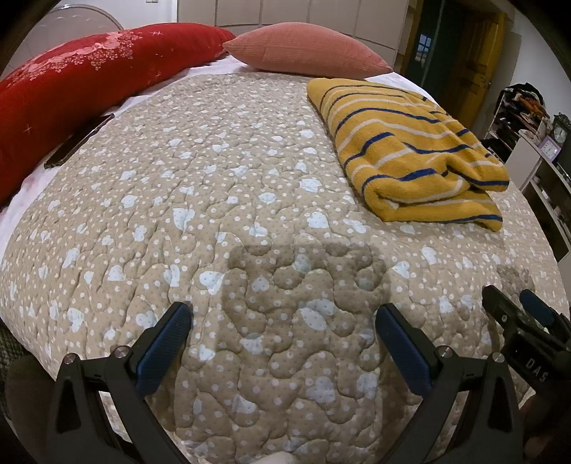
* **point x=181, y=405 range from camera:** 2.8in
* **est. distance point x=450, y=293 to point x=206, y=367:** 5.8in
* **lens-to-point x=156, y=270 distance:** 4.2in
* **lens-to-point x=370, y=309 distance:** 4.2in
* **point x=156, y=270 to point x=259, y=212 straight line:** 2.9in
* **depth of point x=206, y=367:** 3.3in
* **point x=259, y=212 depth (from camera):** 5.5in
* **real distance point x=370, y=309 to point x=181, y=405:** 4.2in
